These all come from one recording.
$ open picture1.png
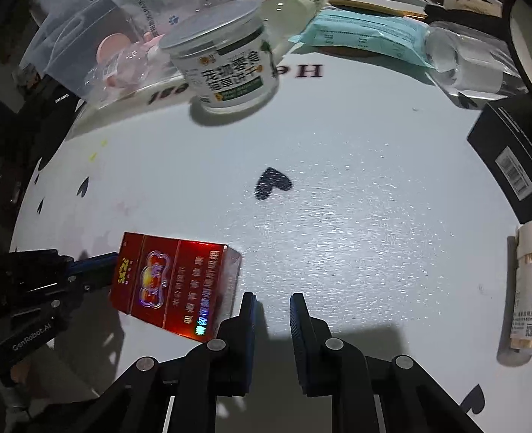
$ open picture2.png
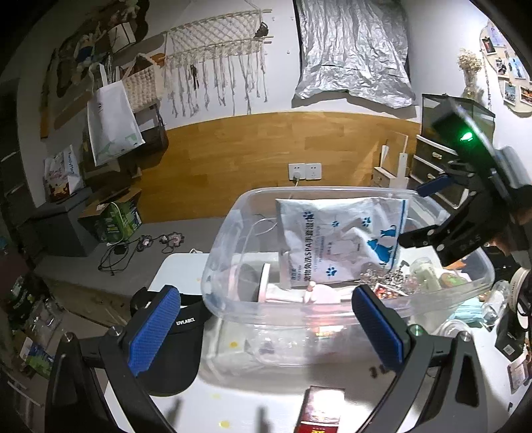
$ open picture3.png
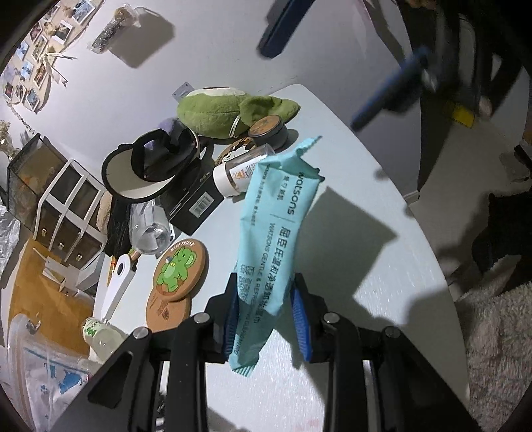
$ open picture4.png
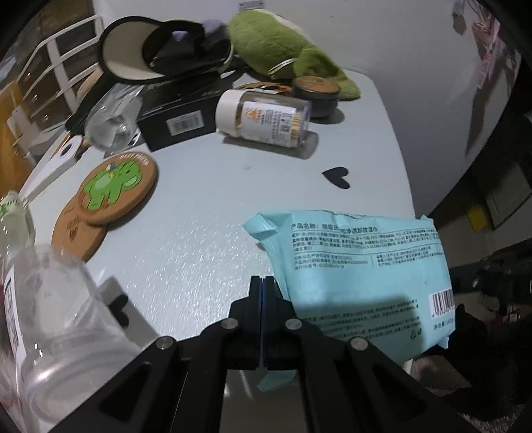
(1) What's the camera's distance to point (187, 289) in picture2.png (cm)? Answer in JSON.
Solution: {"estimate_cm": 44.0}
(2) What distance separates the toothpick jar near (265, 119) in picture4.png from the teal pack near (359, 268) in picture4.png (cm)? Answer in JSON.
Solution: {"estimate_cm": 12.9}
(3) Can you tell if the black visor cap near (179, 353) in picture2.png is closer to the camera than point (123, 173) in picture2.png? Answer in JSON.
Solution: {"estimate": true}
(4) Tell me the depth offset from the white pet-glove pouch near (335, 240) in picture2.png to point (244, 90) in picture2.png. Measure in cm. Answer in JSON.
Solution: {"estimate_cm": 43.6}
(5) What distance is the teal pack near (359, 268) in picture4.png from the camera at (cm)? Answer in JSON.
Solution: {"estimate_cm": 9.8}
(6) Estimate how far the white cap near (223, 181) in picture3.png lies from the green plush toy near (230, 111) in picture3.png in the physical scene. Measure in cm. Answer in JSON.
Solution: {"estimate_cm": 14.9}
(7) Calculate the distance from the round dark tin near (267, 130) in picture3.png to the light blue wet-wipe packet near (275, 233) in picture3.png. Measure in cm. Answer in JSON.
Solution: {"estimate_cm": 20.6}
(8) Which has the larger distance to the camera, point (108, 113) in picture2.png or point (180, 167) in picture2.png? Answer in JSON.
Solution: {"estimate": "point (180, 167) in picture2.png"}
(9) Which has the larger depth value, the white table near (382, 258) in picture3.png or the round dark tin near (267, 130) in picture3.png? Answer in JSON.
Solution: {"estimate": "round dark tin"}
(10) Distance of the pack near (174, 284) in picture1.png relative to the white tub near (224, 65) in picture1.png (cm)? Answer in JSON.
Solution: {"estimate_cm": 15.4}
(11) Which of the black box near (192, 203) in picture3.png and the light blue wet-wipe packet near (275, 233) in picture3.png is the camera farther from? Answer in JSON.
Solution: {"estimate": "black box"}
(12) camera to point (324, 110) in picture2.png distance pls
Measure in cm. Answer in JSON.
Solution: {"estimate_cm": 83.0}
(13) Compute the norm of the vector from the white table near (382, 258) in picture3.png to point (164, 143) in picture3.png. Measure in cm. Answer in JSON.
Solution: {"estimate_cm": 44.1}
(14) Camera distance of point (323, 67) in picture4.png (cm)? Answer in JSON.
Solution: {"estimate_cm": 22.5}
